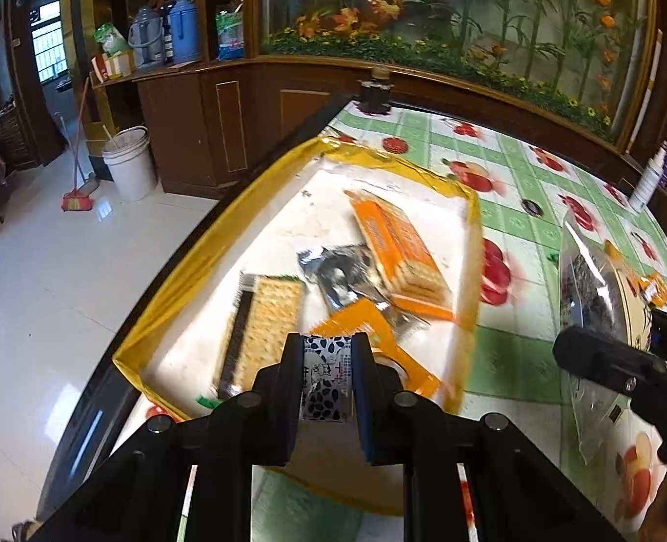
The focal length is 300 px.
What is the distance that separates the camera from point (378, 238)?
216mm

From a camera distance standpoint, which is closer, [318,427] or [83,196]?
[318,427]

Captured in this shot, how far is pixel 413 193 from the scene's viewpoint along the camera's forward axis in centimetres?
31.0

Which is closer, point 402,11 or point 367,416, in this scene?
point 367,416

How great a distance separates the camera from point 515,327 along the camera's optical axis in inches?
8.56

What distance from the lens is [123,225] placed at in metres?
1.361

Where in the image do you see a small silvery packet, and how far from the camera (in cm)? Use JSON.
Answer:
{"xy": [326, 378], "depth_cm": 11.4}

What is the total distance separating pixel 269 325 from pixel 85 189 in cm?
227.0

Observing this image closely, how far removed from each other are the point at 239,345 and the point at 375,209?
0.142 m

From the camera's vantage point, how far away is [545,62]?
80.8cm

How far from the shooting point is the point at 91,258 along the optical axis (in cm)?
119.2

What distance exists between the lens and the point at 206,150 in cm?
127.9

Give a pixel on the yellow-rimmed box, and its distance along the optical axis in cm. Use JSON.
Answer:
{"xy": [224, 247], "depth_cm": 21.5}

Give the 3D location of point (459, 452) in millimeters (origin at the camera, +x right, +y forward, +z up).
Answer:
(35, 66, -50)

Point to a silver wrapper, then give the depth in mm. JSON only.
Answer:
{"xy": [341, 276], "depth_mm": 210}

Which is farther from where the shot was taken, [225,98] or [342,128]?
[225,98]

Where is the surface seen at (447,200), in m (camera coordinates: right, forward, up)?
(0.121, 0.298, 0.075)

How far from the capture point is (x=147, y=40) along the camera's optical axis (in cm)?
88.9

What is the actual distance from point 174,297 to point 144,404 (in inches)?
3.04

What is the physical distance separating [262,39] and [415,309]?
1.388 meters

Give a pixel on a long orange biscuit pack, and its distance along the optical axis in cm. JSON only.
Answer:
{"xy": [399, 247], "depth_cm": 20.7}

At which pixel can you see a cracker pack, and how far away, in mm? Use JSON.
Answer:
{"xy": [268, 320], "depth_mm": 186}
